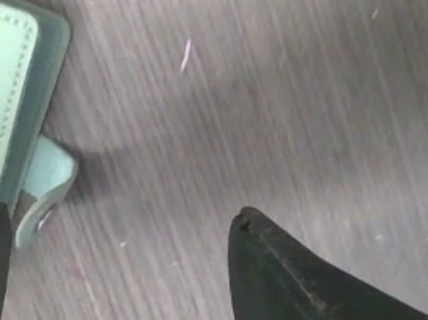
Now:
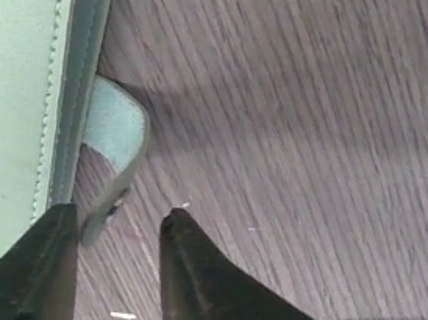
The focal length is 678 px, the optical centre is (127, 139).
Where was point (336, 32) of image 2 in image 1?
[233, 98]
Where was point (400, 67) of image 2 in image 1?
[279, 125]
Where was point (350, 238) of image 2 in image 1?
hidden
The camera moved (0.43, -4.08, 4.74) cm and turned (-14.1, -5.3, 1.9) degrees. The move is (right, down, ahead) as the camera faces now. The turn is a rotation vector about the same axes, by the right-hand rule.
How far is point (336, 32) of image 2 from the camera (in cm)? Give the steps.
Match in image 1: (233, 98)
Lens distortion: small
Without the rotation = (233, 98) rotated by (14.1, 5.3, -1.9) degrees = (301, -83)
Disparity in y = -83 - 32 = -115 px
Pixels from centre = -83 - 139 = -222 px
Depth = (focal length * move down - pixels from centre * move ahead) / disparity = (678 * (-4.08) - (-222) * 4.74) / (-115) = (-2766.24 - (-1052.28)) / (-115) = -1713.96 / (-115) = 14.9 cm
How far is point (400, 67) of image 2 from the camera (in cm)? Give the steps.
Match in image 1: (279, 125)
Lens distortion: small
Without the rotation = (279, 125) rotated by (14.1, 5.3, -1.9) degrees = (350, -56)
Disparity in y = -56 - 67 = -123 px
Pixels from centre = -56 - 139 = -195 px
Depth = (focal length * move down - pixels from centre * move ahead) / disparity = (678 * (-4.08) - (-195) * 4.74) / (-123) = (-2766.24 - (-924.3)) / (-123) = -1841.94 / (-123) = 15.0 cm
